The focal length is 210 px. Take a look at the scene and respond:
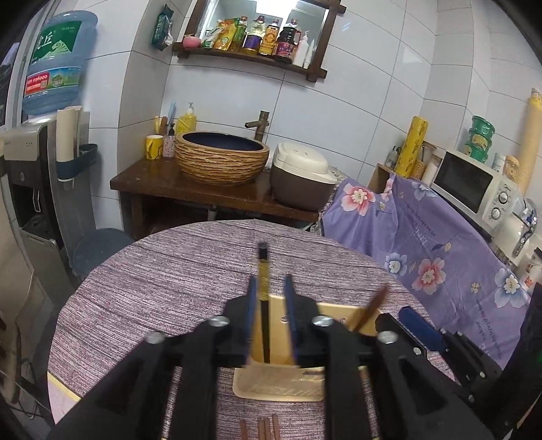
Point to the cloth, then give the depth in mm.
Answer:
(150, 282), 320 mm

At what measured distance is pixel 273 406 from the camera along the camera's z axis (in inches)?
7.77

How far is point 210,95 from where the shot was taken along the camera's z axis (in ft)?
2.934

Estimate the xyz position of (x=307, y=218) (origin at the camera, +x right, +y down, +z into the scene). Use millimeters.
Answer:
(132, -4, 753)

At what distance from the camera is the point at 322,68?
84.6cm

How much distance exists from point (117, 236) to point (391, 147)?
5.085ft

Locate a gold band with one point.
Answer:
[262, 282]

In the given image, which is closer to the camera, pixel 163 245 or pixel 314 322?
pixel 314 322

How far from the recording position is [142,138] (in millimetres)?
784

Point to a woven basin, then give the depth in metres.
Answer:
(222, 162), 0.663 metres

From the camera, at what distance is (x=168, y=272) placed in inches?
13.93

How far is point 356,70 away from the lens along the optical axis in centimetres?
86.9

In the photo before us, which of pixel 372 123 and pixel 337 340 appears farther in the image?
pixel 372 123

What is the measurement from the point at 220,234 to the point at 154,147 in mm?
643

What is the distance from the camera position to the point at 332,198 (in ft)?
2.611

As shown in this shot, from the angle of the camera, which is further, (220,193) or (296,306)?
(220,193)

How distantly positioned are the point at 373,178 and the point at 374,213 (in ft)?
1.834

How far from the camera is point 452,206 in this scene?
27.28 inches

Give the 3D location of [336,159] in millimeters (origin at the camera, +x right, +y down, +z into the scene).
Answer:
(374, -348, 1142)

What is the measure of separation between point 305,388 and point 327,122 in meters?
1.142
